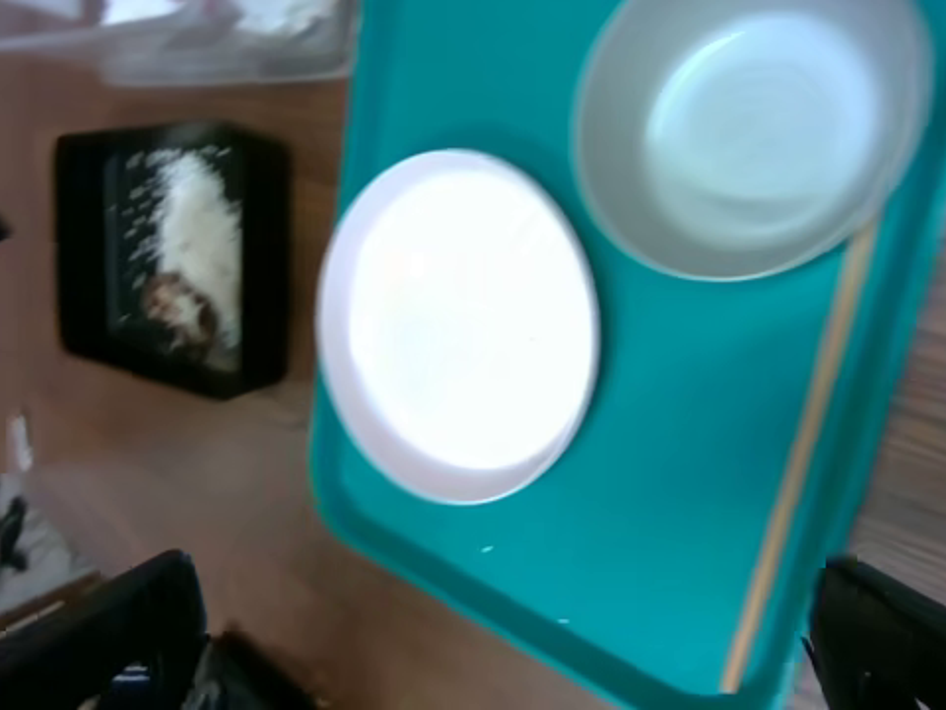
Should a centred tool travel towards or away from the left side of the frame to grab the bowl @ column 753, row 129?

away from

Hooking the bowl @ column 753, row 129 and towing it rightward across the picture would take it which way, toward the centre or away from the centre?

away from the centre

